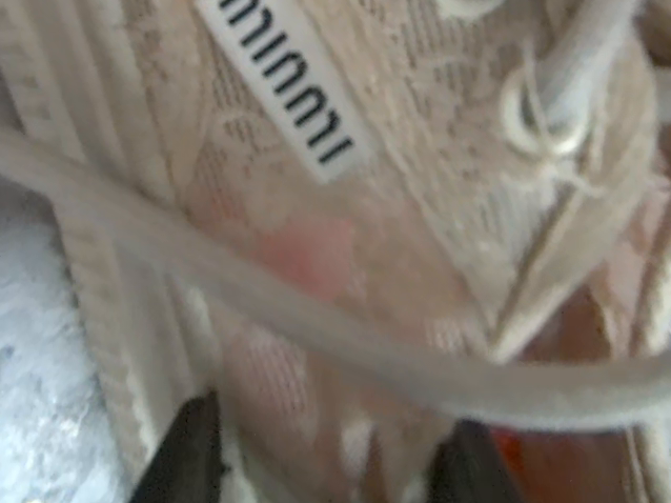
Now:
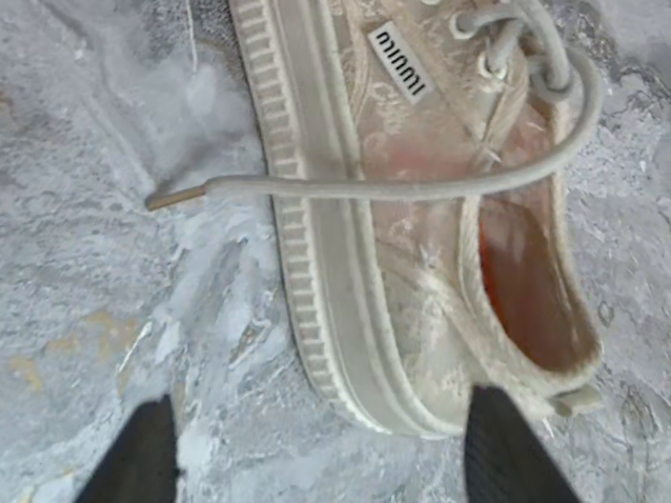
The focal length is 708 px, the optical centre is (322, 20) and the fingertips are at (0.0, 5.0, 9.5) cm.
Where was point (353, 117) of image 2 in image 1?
[174, 183]
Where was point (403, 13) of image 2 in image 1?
out of view
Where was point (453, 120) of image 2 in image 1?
[429, 249]
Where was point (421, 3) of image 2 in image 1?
out of view
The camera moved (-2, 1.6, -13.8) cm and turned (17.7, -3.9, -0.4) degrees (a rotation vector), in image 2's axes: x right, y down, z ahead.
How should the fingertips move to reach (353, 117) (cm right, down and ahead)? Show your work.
Match in image 1: (174, 183)
Lens distortion: small
Corrected for the turn = (174, 183) rotated by (-17.7, 3.9, 0.4) degrees = (206, 435)
Shift in y = 435 - 117 = 318 px
Pixels from centre = 435 - 20 = 415 px
Depth = (focal length · move down - pixels from centre · move ahead) / shift = (708 · 1.6 - 415 · (-13.8)) / 318 = (1132.8 - (-5727)) / 318 = 6859.8 / 318 = 21.6 cm
Right of the camera ≈ 1.0 cm
Down from the camera ≈ 2.8 cm
From the fingertips = (right, down, depth) - fingertips = (1.0, 2.8, 21.6) - (0.0, 5.0, 9.5) = (1.0, -2.2, 12.1) cm
Between the fingers? no
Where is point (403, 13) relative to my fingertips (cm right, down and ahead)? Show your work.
Match in image 1: out of view, so can't triangulate
Estimated depth ≈ 22.3 cm
Right of the camera = (x - centre x) · depth / focal length = (403 - 322) · 22.3 / 708 = 2.6 cm
Down from the camera = (y - centre y) · depth / focal length = (13 - 20) · 22.3 / 708 = -0.2 cm
From the fingertips = (right, down, depth) - fingertips = (2.6, -0.2, 22.3) - (0.0, 5.0, 9.5) = (2.6, -5.2, 12.8) cm
Between the fingers? no
